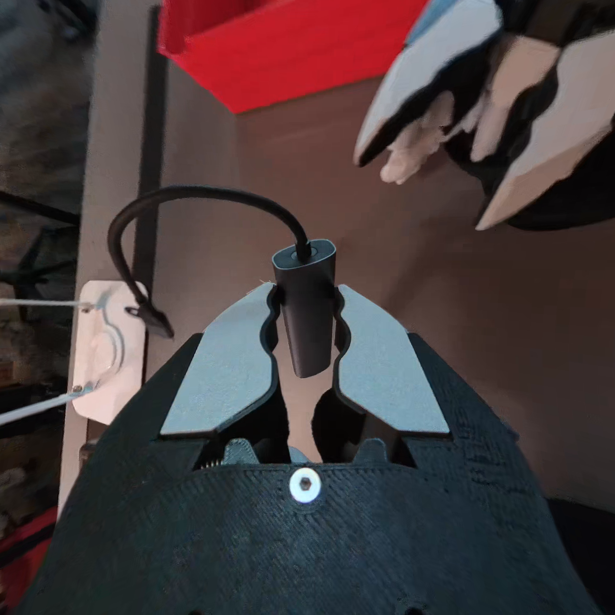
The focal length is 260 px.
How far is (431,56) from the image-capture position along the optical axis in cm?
12.2

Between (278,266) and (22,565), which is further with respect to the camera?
(22,565)

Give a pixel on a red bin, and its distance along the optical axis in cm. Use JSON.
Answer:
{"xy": [282, 56], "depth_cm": 25.1}

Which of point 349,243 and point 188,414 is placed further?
point 349,243

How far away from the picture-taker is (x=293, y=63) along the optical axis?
0.258 meters

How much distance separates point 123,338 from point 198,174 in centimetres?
27.2

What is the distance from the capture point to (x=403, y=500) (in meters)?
0.047

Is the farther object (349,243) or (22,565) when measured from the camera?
(22,565)

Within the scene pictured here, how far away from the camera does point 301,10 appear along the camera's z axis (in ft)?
0.678

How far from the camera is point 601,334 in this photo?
0.200 metres

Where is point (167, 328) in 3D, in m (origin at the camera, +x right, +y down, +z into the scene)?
(-0.079, 0.012, 0.145)

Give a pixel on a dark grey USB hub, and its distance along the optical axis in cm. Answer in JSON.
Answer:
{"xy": [307, 319], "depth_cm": 13.1}

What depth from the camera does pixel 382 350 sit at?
0.283ft

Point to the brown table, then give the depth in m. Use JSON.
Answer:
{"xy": [432, 332], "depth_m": 0.244}

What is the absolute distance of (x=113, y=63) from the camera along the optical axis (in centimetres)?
44.5

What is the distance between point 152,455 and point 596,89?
0.194 m

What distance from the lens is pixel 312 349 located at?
0.146m

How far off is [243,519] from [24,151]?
10.221 ft

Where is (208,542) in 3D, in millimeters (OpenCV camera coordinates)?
(-16, 39, 43)

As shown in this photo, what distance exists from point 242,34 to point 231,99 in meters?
0.092
